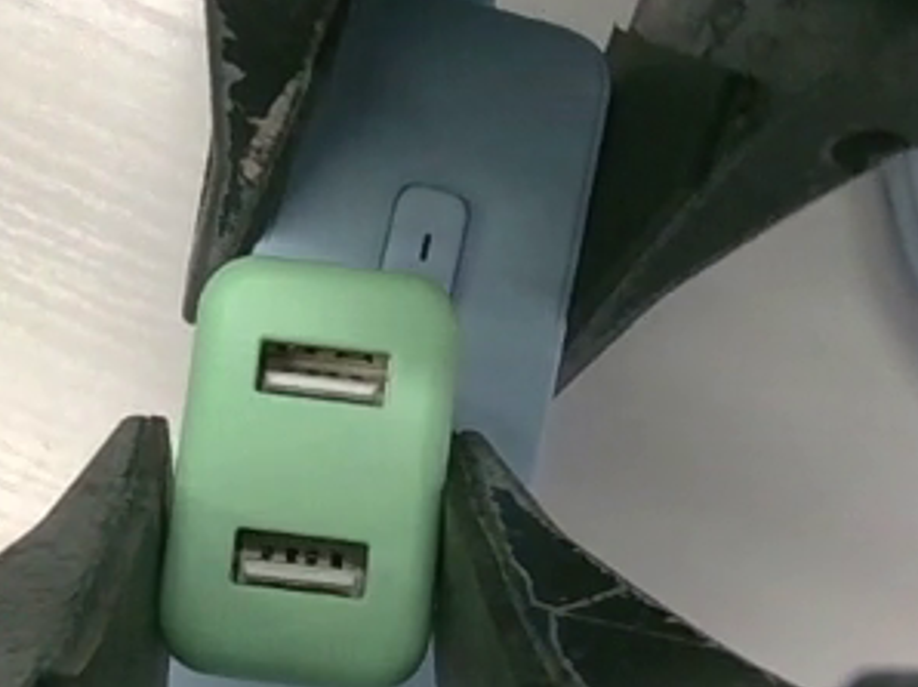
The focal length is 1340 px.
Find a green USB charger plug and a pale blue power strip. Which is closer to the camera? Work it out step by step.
Green USB charger plug: pixel (328, 340), depth ≈ 12.6 cm
Pale blue power strip: pixel (445, 155), depth ≈ 18.3 cm
Depths: 12.6 < 18.3
Answer: green USB charger plug
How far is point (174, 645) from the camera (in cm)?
11.1
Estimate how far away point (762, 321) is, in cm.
25.3
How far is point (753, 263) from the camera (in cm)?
25.3
